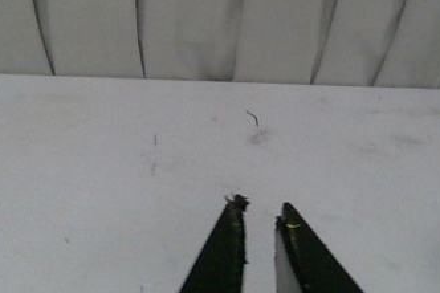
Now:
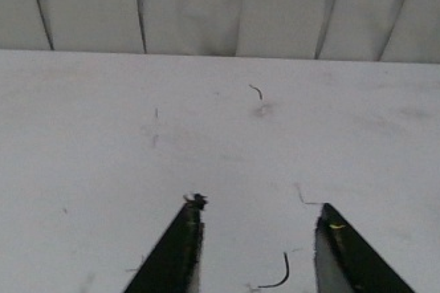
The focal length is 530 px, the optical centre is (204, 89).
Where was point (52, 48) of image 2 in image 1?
[53, 73]
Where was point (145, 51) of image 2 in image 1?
[144, 75]
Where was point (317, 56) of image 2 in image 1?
[312, 81]
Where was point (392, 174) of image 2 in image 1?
[384, 202]
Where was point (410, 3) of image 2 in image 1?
[402, 31]
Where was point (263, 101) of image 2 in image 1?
[259, 128]
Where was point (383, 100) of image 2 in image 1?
[376, 125]
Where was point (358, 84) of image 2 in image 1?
[352, 109]
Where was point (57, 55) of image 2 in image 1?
[58, 80]
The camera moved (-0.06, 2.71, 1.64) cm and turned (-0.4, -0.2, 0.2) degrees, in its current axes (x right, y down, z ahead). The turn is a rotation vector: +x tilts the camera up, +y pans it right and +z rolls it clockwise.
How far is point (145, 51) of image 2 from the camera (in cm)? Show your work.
In image 1: (144, 75)
Lens distortion: small
Corrected for the turn = (144, 75) rotated by (0.4, 0.2, -0.2) degrees = (146, 72)
Shift in y = 72 - 51 = 21 px
Pixels from centre = 72 - 89 = -17 px
Depth = (focal length * move down - pixels from centre * move ahead) / shift = (530 * 2.71 - (-17) * 1.64) / 21 = (1436.3 - (-27.88)) / 21 = 1464.18 / 21 = 69.7 cm
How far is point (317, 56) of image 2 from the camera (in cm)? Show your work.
In image 1: (312, 81)
Lens distortion: small
Corrected for the turn = (312, 81) rotated by (0.4, 0.2, -0.2) degrees = (314, 77)
Shift in y = 77 - 56 = 21 px
Pixels from centre = 77 - 89 = -12 px
Depth = (focal length * move down - pixels from centre * move ahead) / shift = (530 * 2.71 - (-12) * 1.64) / 21 = (1436.3 - (-19.68)) / 21 = 1455.98 / 21 = 69.3 cm
